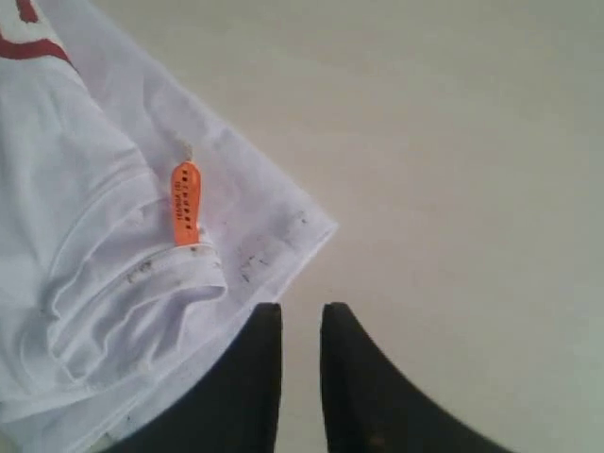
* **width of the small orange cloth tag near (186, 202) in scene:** 1.7 centimetres.
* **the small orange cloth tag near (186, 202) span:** 5.4 centimetres.
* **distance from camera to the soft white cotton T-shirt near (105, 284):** 27.3 centimetres.
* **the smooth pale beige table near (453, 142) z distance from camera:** 30.3 centimetres.
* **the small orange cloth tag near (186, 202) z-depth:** 29.3 centimetres.
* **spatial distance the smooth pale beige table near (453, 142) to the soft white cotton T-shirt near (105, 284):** 23.2 centimetres.
